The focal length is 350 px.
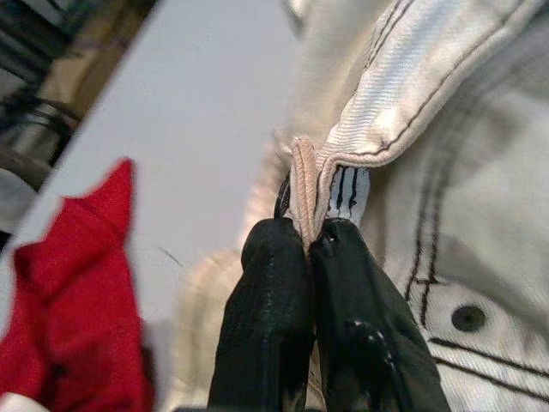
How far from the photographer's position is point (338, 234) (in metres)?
0.077

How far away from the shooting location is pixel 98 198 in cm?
31.4

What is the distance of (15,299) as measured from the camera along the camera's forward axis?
0.913ft

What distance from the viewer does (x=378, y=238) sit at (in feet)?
0.381

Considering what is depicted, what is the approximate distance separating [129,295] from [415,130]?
214mm

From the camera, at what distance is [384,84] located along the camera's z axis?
0.102 m

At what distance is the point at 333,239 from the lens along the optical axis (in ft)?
0.254

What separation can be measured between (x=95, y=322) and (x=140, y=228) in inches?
3.01

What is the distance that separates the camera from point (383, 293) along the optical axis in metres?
0.064

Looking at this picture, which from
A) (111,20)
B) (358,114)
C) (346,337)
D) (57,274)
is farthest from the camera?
(111,20)

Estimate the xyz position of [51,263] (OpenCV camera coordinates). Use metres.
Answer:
(-0.176, 0.044, 0.270)

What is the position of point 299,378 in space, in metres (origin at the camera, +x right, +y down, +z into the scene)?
(0.004, 0.030, 0.061)

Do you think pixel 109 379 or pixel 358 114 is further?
pixel 109 379

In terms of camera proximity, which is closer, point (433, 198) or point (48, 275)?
point (433, 198)

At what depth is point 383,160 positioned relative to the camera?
9.2 centimetres

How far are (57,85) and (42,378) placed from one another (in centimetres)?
95.5

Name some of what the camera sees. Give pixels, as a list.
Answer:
- dark snap button [468, 318]
